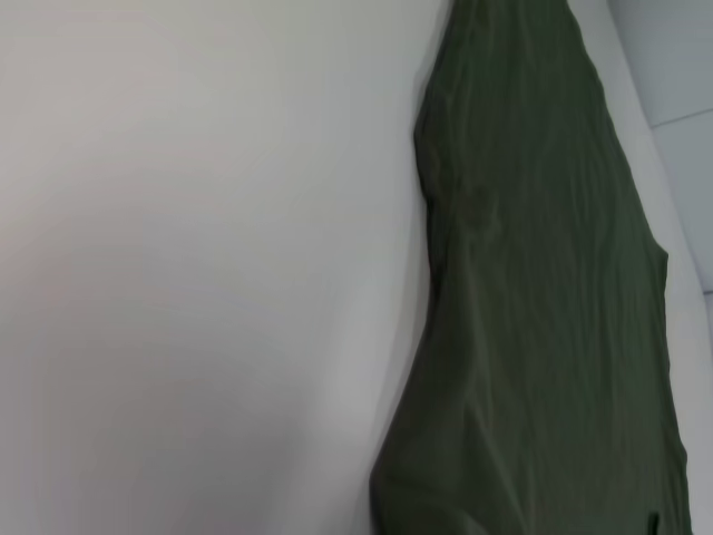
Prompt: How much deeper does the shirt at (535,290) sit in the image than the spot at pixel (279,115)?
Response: 0.175 m.

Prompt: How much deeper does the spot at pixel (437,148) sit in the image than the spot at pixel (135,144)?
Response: 0.133 m.

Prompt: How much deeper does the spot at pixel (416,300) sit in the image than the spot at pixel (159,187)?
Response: 0.103 m.

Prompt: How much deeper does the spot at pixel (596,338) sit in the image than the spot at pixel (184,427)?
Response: 0.329 m.

